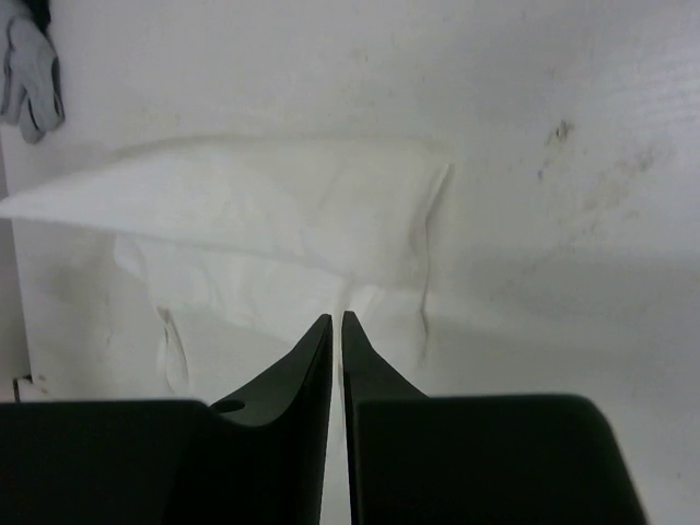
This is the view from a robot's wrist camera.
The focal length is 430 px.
[INFO] nearer item, pixel (517, 386) vs pixel (636, 410): pixel (636, 410)
[INFO] range pixel (636, 410) to pixel (509, 100): 5 inches
[INFO] distance camera to pixel (684, 53): 6 inches
